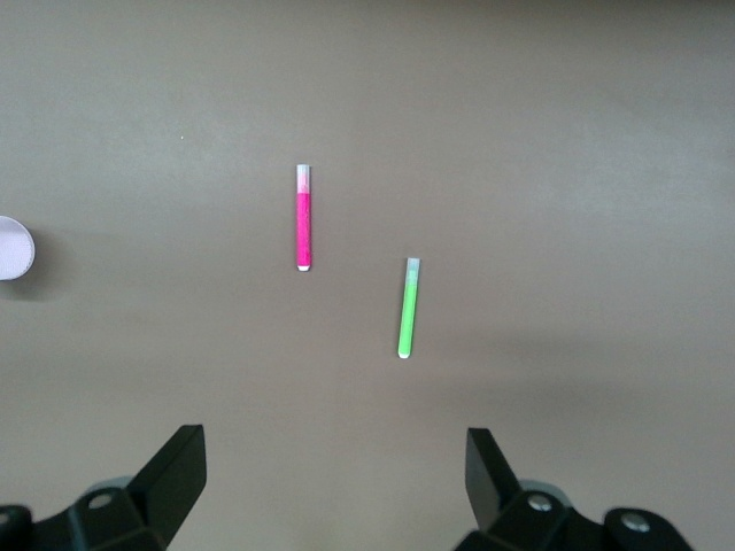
### Give me the range from the camera to the spot at [353, 440]. Measure in cm.
60.7 centimeters

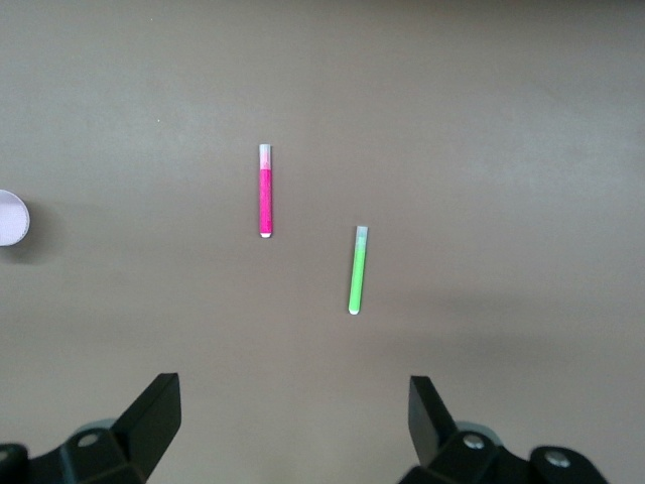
### Give me the range from the camera to the spot at [132, 445]. Measure in cm.
11.4 centimeters

